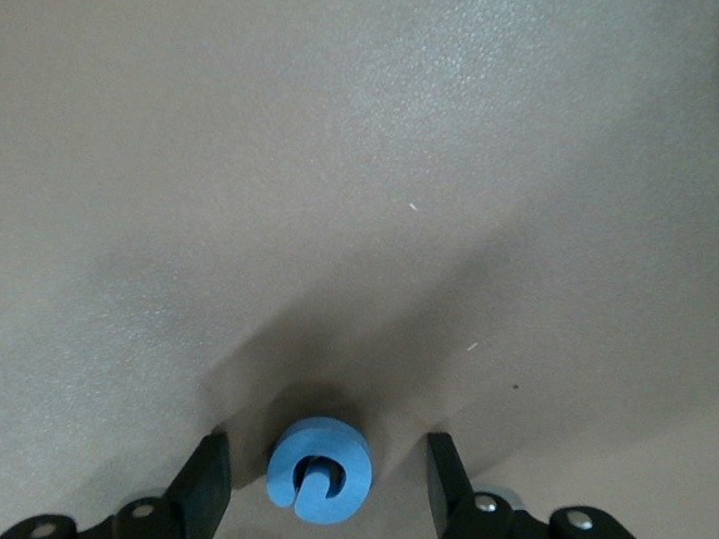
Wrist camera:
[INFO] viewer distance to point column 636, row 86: 13.8 centimetres.
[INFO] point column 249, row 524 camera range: 15.8 centimetres.
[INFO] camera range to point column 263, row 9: 13.6 centimetres.
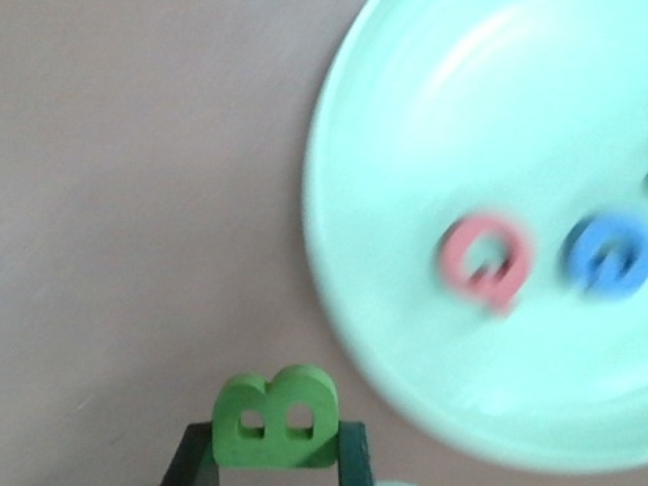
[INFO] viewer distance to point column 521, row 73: 21.3 centimetres.
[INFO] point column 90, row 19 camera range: 20.5 centimetres.
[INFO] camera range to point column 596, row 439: 22.5 centimetres.
